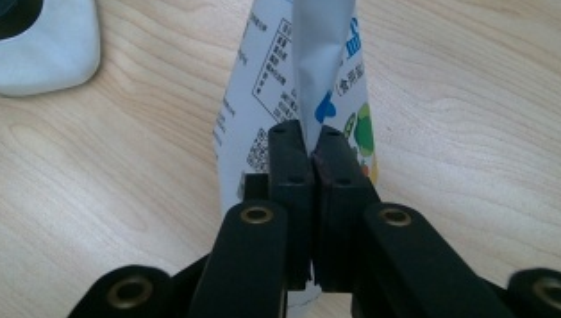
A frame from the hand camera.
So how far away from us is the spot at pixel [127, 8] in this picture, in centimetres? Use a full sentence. The distance between the camera and the spot at pixel [127, 8] comes out to 23.6 cm.
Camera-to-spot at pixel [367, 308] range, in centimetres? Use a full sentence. The camera is separated from the spot at pixel [367, 308] by 7.4 cm.
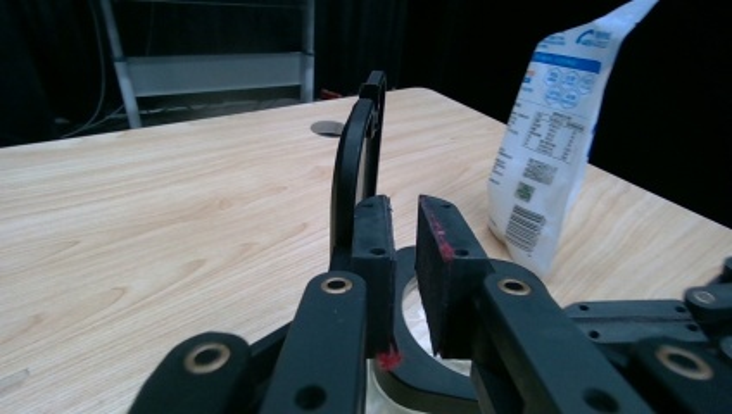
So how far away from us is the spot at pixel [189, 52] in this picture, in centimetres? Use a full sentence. The distance between the camera and the spot at pixel [189, 52] comes out to 148.0 cm.
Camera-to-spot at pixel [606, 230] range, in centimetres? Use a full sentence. The camera is separated from the spot at pixel [606, 230] by 35.8 cm.
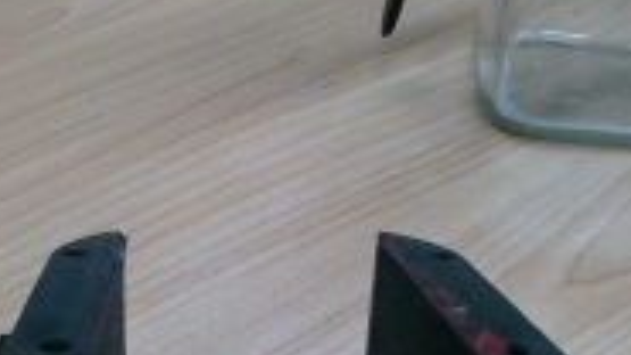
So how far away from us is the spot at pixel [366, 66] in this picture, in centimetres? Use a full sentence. The distance between the camera and the spot at pixel [366, 66] comes out to 27.8 cm.
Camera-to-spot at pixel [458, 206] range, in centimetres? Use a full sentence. The camera is separated from the spot at pixel [458, 206] by 21.8 cm.
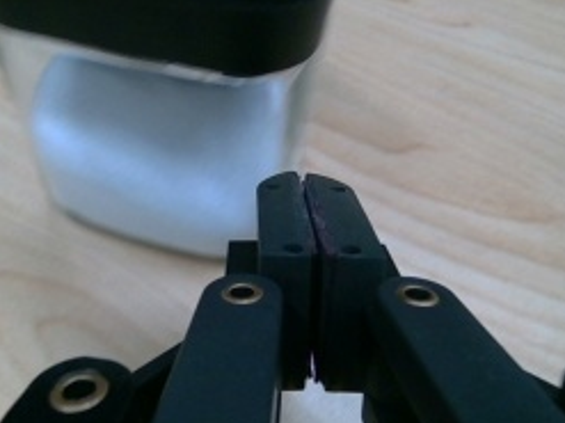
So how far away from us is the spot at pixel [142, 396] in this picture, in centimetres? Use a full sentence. The distance between the camera and the spot at pixel [142, 396] comes out to 6.1 cm.
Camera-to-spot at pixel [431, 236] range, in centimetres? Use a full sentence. The camera is separated from the spot at pixel [431, 236] by 15.9 cm.
